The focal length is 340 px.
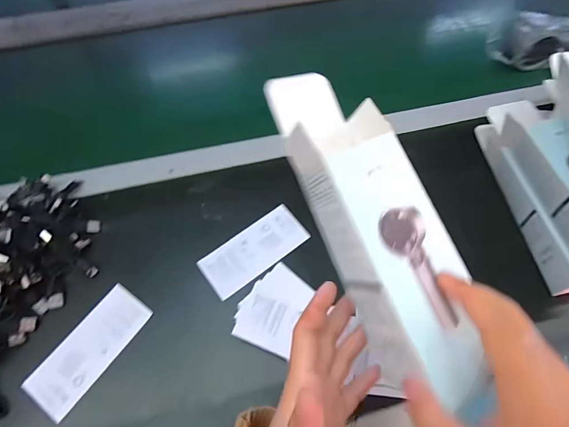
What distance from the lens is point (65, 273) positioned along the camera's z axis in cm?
38.4

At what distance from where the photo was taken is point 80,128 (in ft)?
2.881

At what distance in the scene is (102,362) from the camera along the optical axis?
0.349m

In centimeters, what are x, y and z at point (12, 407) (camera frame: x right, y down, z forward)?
(-25.3, 18.1, 33.3)

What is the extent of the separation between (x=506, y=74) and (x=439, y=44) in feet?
0.428

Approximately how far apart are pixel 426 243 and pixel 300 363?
0.360 feet

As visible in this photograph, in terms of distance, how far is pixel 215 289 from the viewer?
1.231 feet

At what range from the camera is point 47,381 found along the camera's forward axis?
13.44 inches

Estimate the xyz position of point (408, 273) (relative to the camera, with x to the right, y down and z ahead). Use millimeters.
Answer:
(73, 35, 198)

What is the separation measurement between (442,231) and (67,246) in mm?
385

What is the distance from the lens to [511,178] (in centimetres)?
38.1

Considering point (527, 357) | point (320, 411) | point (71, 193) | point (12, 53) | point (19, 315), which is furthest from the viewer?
point (12, 53)

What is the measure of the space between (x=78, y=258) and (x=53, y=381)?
12.3 centimetres

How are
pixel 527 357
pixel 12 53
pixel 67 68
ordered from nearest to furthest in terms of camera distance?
pixel 527 357, pixel 12 53, pixel 67 68

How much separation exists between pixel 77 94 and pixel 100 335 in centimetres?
70.2

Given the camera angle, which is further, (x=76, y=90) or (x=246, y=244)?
(x=76, y=90)

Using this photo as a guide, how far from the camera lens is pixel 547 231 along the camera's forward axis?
33.7 centimetres

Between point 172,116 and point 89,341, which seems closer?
point 89,341

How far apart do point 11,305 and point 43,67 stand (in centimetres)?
60.8

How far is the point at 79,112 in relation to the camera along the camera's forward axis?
0.860 m

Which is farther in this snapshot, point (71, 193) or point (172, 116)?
point (172, 116)

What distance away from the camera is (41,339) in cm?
36.1

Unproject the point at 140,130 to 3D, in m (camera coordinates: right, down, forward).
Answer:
(-0.429, -0.249, 1.050)
